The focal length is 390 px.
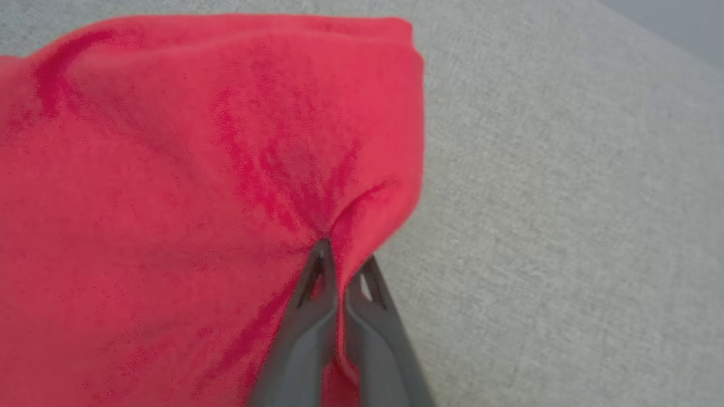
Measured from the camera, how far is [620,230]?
7.25 inches

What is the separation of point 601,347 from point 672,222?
0.080m

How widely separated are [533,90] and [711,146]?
114 millimetres

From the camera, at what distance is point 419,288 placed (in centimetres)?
15.4

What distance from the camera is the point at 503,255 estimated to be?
0.166 meters

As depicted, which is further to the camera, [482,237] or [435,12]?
[435,12]

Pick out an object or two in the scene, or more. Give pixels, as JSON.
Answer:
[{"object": "red garment", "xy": [117, 225]}]

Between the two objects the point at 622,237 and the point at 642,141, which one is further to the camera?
the point at 642,141

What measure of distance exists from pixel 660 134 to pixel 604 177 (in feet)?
0.176

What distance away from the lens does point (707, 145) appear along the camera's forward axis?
22.1 cm

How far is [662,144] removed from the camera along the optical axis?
21.2 centimetres

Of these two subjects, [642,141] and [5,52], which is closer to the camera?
[5,52]

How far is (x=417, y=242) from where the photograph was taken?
160mm

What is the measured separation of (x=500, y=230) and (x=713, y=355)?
117 millimetres

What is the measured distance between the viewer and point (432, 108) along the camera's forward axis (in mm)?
185

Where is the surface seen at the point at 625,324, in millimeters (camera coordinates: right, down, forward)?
(115, 53, 168)

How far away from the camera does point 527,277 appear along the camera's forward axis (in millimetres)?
165

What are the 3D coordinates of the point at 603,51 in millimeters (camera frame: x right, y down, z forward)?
(138, -87, 229)
